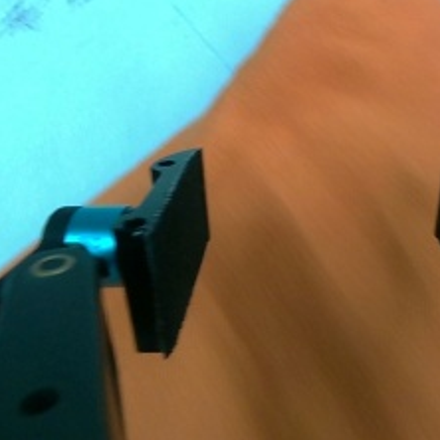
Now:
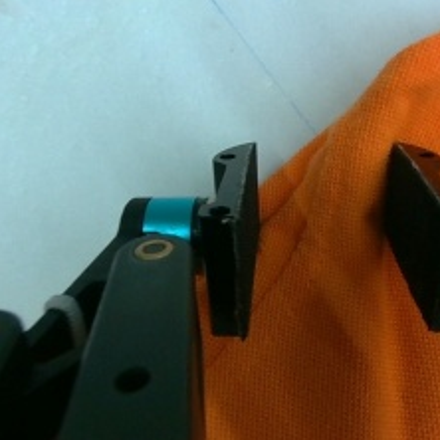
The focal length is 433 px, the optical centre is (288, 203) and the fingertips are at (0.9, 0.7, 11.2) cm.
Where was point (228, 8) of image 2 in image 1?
[185, 11]
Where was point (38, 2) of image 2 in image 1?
[61, 23]
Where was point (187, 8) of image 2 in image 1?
[156, 15]
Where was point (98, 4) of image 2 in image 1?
[98, 20]
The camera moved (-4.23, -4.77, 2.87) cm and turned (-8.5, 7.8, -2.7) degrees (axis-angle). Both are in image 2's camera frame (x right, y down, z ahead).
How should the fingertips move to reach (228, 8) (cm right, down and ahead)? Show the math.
Match in image 1: (185, 11)
Lens distortion: small
With the camera's turn undone = (185, 11) rotated by (8.5, -7.8, 2.7) degrees = (120, -90)
Shift in x = 120 - 228 = -108 px
Pixels from centre = 120 - 288 = -168 px
Depth = (focal length * move right - pixels from centre * move ahead) / shift = (433 * (-4.23) - (-168) * 2.87) / (-108) = (-1831.59 - (-482.16)) / (-108) = -1349.43 / (-108) = 12.5 cm
Right of the camera = (x - centre x) * depth / focal length = (228 - 288) * 12.5 / 433 = -1.7 cm
Down from the camera = (y - centre y) * depth / focal length = (8 - 203) * 12.5 / 433 = -5.6 cm
Offset = (right, down, depth) - fingertips = (-1.7, -5.6, 12.5) - (0.9, 0.7, 11.2) = (-2.6, -6.3, 1.3) cm
Between the fingers? no
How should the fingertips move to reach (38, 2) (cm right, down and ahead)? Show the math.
Match in image 1: (61, 23)
Lens distortion: small
With the camera's turn undone = (61, 23) rotated by (8.5, -7.8, 2.7) degrees = (-32, -94)
Shift in y = -94 - 2 = -96 px
Pixels from centre = -94 - 203 = -297 px
Depth = (focal length * move down - pixels from centre * move ahead) / shift = (433 * (-4.77) - (-297) * 2.87) / (-96) = (-2065.41 - (-852.39)) / (-96) = -1213.02 / (-96) = 12.6 cm
Right of the camera = (x - centre x) * depth / focal length = (38 - 288) * 12.6 / 433 = -7.3 cm
Down from the camera = (y - centre y) * depth / focal length = (2 - 203) * 12.6 / 433 = -5.8 cm
Offset = (right, down, depth) - fingertips = (-7.3, -5.8, 12.6) - (0.9, 0.7, 11.2) = (-8.2, -6.5, 1.4) cm
Between the fingers? no
